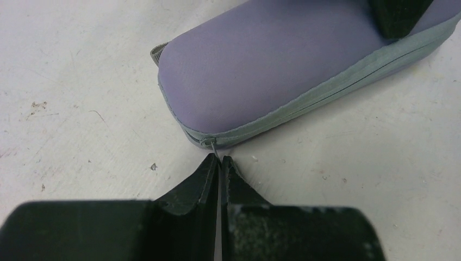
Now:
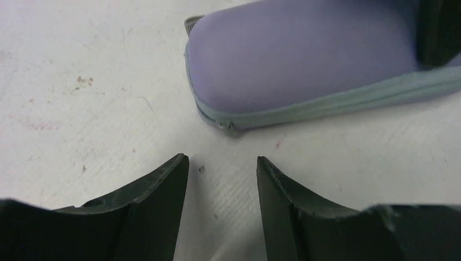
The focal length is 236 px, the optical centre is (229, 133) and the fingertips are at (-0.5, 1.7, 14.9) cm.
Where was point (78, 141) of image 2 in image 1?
[35, 162]
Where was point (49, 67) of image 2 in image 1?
[4, 98]
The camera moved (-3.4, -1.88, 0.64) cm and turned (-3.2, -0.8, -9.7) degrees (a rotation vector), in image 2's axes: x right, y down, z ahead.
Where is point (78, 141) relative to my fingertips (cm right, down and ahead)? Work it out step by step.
Match in image 1: (35, 162)
Lens distortion: small
With the camera's turn undone = (35, 162) rotated by (3.2, 0.8, 9.7) degrees = (40, 116)
Shift in x = 40 - 78 = -38 px
Pixels from centre = 40 - 229 = -189 px
Depth = (focal length * move right - pixels from centre * move ahead) / shift = (236 * (-3.4) - (-189) * 0.64) / (-38) = (-802.4 - (-120.96)) / (-38) = -681.44 / (-38) = 17.9 cm
Right of the camera = (x - centre x) * depth / focal length = (78 - 229) * 17.9 / 236 = -11.5 cm
Down from the camera = (y - centre y) * depth / focal length = (141 - 133) * 17.9 / 236 = 0.6 cm
From the fingertips = (right, down, depth) - fingertips = (-11.5, 0.6, 17.9) - (-0.5, 1.7, 14.9) = (-11.0, -1.1, 3.0) cm
Between the fingers? no
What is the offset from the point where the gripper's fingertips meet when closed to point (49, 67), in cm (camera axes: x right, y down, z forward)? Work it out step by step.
Match in image 1: (4, 98)
Lens distortion: small
With the camera's turn undone = (4, 98) rotated by (3.2, 0.8, 9.7) degrees = (17, 48)
Shift in x = 17 - 49 = -32 px
Pixels from centre = 17 - 229 = -212 px
Depth = (focal length * move right - pixels from centre * move ahead) / shift = (236 * (-3.4) - (-212) * 0.64) / (-32) = (-802.4 - (-135.68)) / (-32) = -666.72 / (-32) = 20.8 cm
Right of the camera: about -16.1 cm
Down from the camera: about -5.9 cm
From the fingertips = (right, down, depth) - fingertips = (-16.1, -5.9, 20.8) - (-0.5, 1.7, 14.9) = (-15.6, -7.6, 5.9) cm
Between the fingers? no
